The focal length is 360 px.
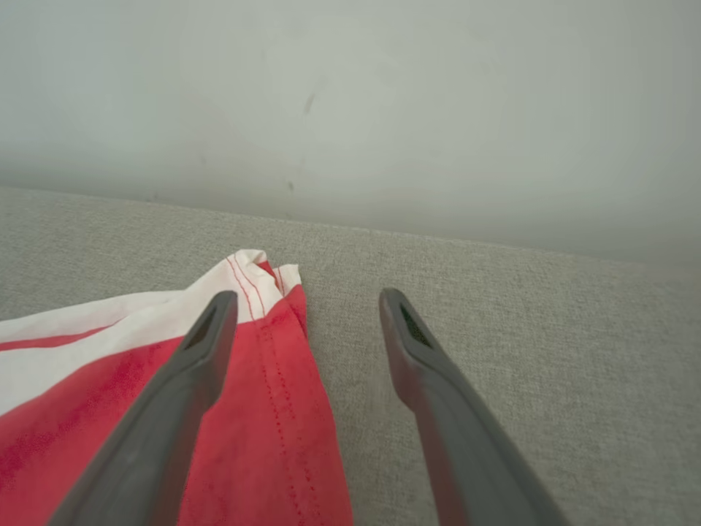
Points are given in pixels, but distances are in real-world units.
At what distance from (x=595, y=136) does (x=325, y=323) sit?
251 mm

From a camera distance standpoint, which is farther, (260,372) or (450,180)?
(450,180)

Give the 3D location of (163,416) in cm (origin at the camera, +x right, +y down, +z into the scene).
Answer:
(-3.6, 2.9, 6.4)

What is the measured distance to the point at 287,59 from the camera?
0.900 ft

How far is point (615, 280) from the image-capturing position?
6.51 inches

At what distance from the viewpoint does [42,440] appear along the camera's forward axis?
0.390 ft

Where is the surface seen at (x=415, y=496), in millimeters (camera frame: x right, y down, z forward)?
(21, 74, 109)

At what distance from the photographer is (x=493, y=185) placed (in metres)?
0.323

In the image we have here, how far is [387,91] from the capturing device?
0.279 metres

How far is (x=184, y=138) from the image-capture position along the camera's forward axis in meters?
0.344

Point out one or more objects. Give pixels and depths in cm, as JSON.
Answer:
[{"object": "hem", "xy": [269, 410], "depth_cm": 13.2}]

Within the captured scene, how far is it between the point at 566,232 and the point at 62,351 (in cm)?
38.5

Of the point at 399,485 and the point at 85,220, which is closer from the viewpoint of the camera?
the point at 399,485

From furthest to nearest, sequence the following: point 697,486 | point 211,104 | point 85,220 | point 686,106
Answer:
point 211,104
point 686,106
point 85,220
point 697,486

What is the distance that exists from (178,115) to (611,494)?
0.384m

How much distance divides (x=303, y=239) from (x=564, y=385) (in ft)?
0.439

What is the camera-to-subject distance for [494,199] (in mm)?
332

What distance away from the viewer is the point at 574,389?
13.2 cm
